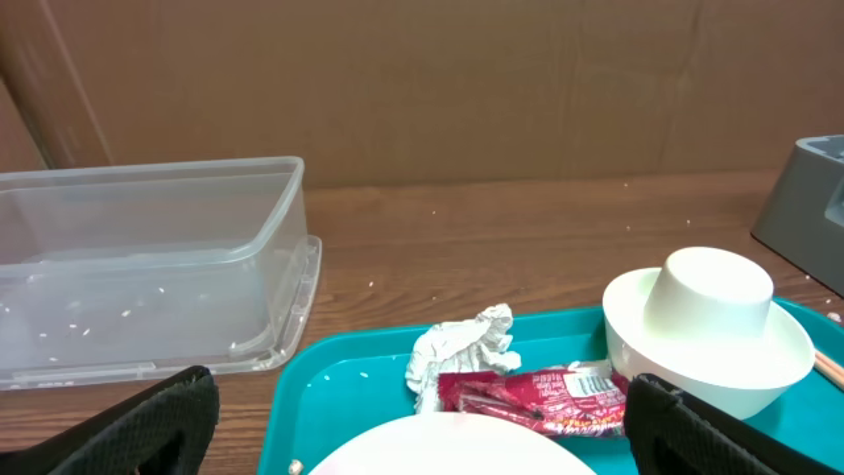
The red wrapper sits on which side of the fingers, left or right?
My answer: right.
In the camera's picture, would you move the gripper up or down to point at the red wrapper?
I'd say down.
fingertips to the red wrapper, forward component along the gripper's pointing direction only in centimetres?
Still 12.9 centimeters.
